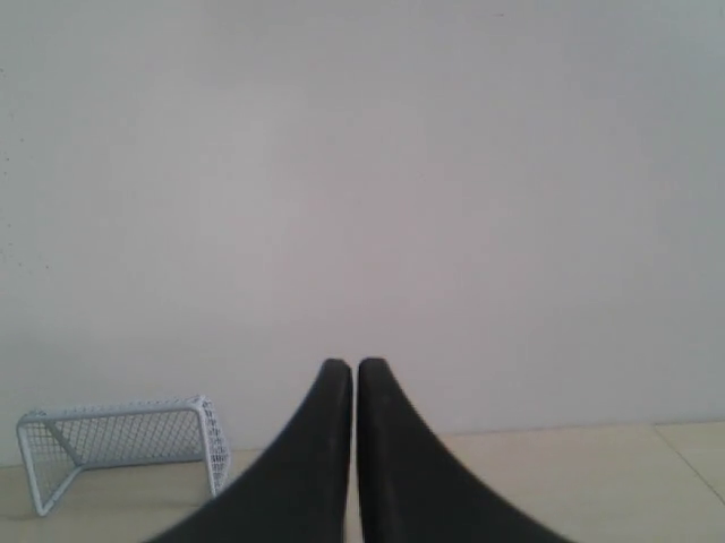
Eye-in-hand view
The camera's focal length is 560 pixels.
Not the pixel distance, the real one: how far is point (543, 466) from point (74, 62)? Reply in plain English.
Looks like 67.7 cm.
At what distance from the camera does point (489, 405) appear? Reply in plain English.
The camera is 70.3 cm from point (489, 405).
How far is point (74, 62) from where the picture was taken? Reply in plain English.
Looks like 58.5 cm.
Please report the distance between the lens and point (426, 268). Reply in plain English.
65.1 cm or so.
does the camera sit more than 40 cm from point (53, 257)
Yes.
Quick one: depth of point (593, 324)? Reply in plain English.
Roughly 67.3 cm.
